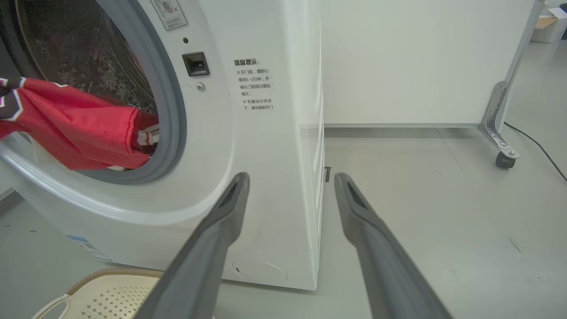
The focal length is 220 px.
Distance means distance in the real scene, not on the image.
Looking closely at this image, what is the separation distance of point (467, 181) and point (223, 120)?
0.746 m

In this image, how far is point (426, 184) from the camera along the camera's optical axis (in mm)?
648

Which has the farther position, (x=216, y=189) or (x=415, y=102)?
(x=415, y=102)

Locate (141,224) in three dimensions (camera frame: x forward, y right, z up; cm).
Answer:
(36.7, -24.1, -11.3)

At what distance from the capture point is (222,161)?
0.879 ft

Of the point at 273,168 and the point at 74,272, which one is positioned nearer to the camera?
the point at 273,168

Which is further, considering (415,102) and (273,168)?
(415,102)

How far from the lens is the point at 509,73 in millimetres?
624

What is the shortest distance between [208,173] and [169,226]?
0.145 meters

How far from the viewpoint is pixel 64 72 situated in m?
0.386

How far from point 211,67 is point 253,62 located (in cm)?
5.0

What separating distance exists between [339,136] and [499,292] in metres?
0.651

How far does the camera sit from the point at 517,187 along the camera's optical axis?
597 millimetres

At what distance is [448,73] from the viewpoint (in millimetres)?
665

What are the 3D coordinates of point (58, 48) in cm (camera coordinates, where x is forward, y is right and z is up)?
(38.2, -42.1, 20.5)

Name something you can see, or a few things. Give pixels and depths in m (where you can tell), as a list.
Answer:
- cardboard box (549, 26)
- castered metal leg (498, 141): 0.676 m
- black cable (540, 146)

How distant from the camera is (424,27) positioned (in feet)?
1.966

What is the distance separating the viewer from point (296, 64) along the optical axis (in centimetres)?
18.1
